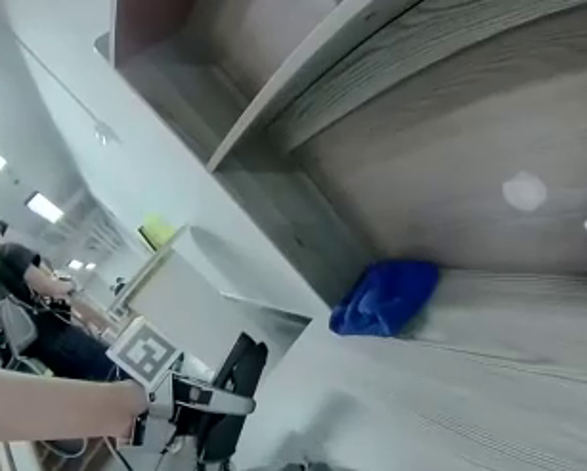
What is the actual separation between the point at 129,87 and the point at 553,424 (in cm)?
64.8

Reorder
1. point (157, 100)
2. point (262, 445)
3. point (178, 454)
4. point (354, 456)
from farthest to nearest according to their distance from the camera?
1. point (178, 454)
2. point (157, 100)
3. point (262, 445)
4. point (354, 456)

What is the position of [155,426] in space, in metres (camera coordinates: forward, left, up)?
(0.276, 0.171, -0.215)

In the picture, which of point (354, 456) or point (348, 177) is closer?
point (354, 456)

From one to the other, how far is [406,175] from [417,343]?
0.228m

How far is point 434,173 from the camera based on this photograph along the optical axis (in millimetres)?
354

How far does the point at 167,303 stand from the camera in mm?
1054

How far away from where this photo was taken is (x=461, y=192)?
342 millimetres

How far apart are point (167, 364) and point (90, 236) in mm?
4729

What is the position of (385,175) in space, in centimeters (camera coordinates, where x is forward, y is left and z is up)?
(41.1, -12.7, 8.9)

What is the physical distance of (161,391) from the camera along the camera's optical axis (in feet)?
0.936

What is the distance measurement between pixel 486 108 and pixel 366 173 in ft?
0.639

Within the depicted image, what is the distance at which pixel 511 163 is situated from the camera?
27.4cm

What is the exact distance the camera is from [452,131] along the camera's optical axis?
0.304 meters

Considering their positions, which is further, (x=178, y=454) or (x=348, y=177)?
(x=178, y=454)

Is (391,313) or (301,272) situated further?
(301,272)

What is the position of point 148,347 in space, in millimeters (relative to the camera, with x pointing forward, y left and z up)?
(304, 174, -122)

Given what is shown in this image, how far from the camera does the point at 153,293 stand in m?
1.035

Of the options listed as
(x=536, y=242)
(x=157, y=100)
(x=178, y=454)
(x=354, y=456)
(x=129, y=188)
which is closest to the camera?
(x=354, y=456)

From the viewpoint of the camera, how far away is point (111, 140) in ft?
4.617

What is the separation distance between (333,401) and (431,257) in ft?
0.909

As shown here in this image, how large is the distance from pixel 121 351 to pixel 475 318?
1.437ft

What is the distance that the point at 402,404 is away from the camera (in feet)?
0.923
